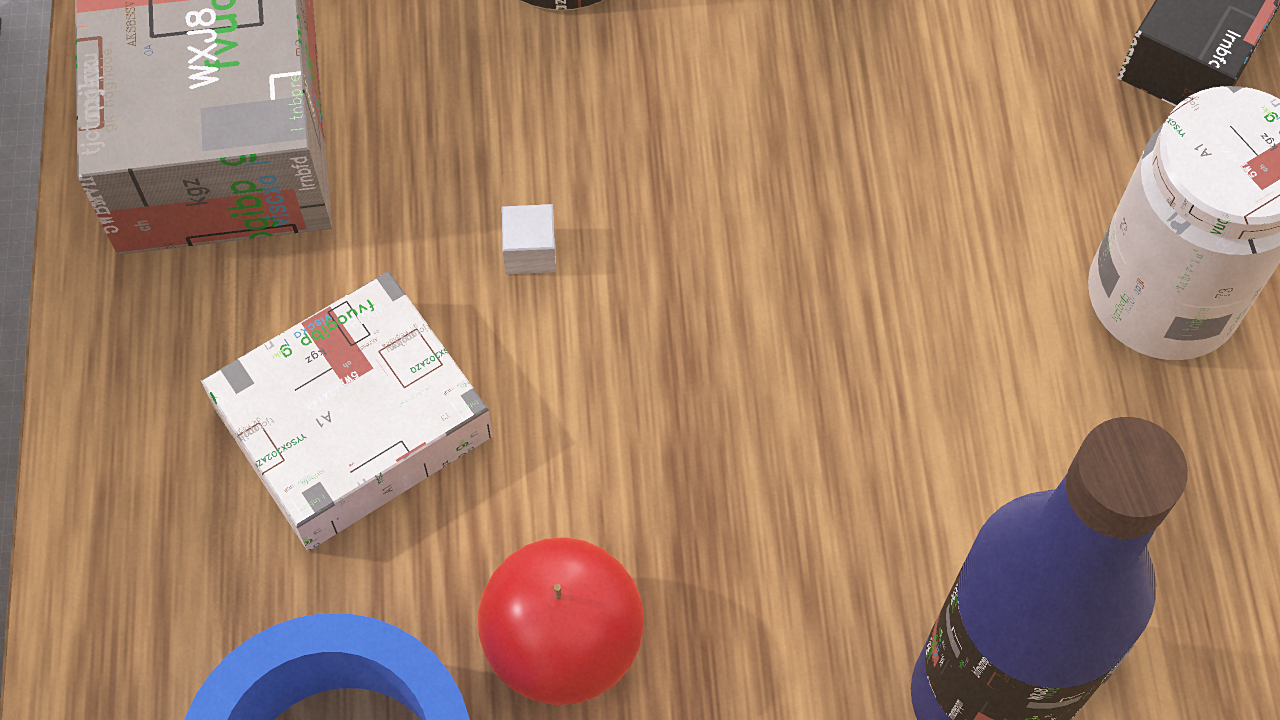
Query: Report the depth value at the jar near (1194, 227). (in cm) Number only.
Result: 69.6
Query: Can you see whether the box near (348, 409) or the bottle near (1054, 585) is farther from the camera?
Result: box
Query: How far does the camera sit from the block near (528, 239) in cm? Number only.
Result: 78.3
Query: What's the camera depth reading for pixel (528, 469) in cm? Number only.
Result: 76.1
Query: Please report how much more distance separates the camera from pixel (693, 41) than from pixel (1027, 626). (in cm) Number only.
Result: 27.7
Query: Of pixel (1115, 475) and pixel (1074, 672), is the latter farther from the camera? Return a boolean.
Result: true
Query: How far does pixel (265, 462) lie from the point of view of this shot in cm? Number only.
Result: 73.0
